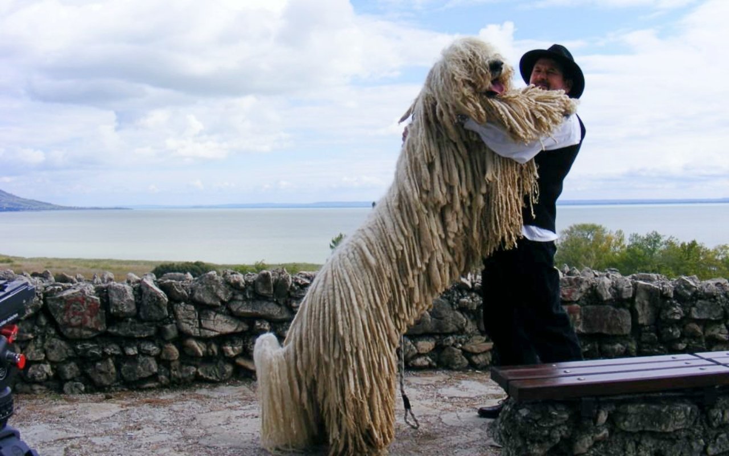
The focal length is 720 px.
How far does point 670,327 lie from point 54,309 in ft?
16.4

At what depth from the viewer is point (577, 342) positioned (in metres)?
4.16

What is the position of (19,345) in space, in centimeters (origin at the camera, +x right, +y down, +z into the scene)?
(-255, 87, 528)

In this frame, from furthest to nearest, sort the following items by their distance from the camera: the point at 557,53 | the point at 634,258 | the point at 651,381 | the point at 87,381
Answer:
1. the point at 634,258
2. the point at 87,381
3. the point at 557,53
4. the point at 651,381

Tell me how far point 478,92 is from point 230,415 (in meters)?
2.78

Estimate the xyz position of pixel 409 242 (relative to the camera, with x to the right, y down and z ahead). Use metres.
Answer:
(0.23, 0.08, 3.74)

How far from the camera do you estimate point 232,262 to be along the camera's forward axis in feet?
35.9

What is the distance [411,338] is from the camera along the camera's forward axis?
6047mm

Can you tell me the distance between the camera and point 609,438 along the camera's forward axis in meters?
3.47

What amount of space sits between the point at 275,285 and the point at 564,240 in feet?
21.3

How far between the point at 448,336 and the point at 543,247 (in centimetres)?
226

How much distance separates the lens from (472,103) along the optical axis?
3.46 meters

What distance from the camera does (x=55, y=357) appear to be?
5.35 meters

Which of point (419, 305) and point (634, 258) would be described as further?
point (634, 258)

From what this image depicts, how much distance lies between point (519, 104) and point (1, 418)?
279 centimetres

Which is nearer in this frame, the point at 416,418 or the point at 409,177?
the point at 409,177

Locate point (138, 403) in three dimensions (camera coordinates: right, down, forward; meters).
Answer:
(-1.61, 1.26, 5.11)

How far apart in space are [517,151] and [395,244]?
0.78 m

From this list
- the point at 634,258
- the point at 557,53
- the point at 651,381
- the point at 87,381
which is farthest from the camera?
the point at 634,258

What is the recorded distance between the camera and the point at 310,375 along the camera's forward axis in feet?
12.6

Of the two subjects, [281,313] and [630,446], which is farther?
[281,313]

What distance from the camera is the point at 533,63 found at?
4.30 metres

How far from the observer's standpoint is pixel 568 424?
134 inches
